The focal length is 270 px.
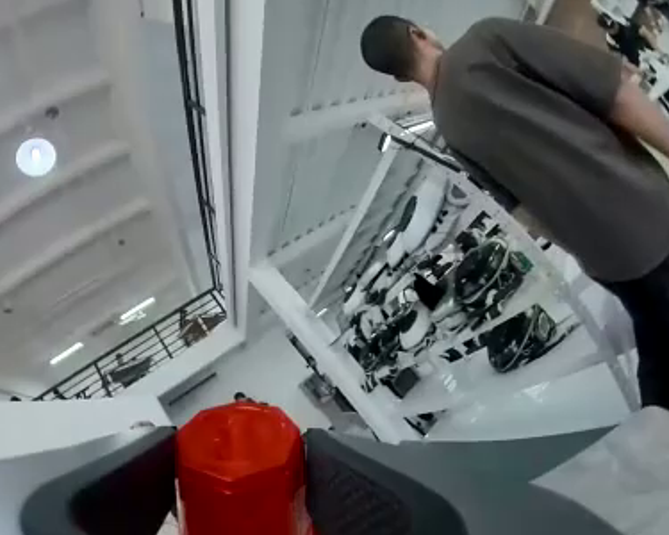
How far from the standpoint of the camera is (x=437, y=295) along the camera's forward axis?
141.1cm

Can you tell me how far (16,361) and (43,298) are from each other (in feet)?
8.52

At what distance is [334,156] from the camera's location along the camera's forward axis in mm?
3064

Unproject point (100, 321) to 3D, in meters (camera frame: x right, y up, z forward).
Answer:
(-6.679, -1.482, 5.769)

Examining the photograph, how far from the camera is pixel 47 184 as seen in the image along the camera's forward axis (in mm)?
2856

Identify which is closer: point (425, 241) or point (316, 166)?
point (425, 241)

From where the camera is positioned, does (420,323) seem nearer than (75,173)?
Yes

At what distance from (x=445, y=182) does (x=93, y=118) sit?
5.00 meters

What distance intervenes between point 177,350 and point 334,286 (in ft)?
13.04

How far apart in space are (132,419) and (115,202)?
4.37 m

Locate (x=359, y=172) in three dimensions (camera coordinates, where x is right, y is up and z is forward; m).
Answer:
(0.380, 1.325, 3.858)

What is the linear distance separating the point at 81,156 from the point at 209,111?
12.314 ft

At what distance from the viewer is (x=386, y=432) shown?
93.89 inches

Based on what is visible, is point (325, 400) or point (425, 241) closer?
point (425, 241)

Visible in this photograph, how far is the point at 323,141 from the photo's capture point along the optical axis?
2.73m

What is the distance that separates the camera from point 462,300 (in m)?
1.36

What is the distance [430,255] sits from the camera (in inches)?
47.66

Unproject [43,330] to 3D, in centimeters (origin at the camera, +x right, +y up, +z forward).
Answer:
(-726.2, -147.2, 413.6)

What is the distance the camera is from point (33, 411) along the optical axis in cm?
169.9

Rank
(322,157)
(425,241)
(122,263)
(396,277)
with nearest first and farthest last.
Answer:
(425,241)
(396,277)
(322,157)
(122,263)

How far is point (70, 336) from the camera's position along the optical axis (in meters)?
5.01

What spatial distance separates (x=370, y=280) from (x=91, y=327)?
8.21m

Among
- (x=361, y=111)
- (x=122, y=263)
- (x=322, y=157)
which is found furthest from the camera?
(x=122, y=263)
